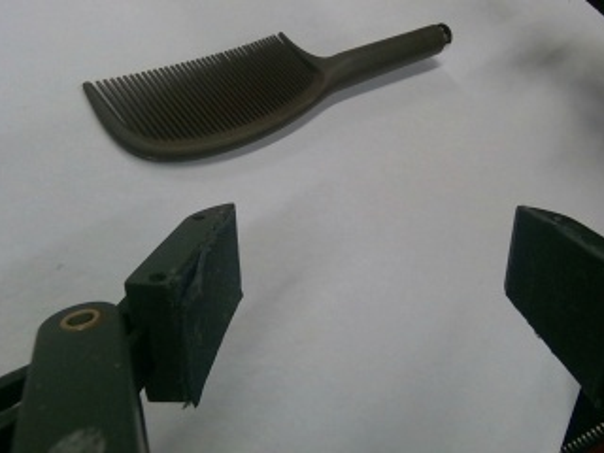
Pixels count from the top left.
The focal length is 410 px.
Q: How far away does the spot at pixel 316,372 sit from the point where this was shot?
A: ~150 millimetres.
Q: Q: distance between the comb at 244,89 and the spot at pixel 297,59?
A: ~40 millimetres.
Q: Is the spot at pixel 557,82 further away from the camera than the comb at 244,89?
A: Yes.
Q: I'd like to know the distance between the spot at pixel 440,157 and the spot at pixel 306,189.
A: ~93 millimetres.
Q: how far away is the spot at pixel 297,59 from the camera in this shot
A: ~218 millimetres.
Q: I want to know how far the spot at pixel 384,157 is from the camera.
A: ~216 millimetres.
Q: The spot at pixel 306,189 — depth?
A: ~188 millimetres.
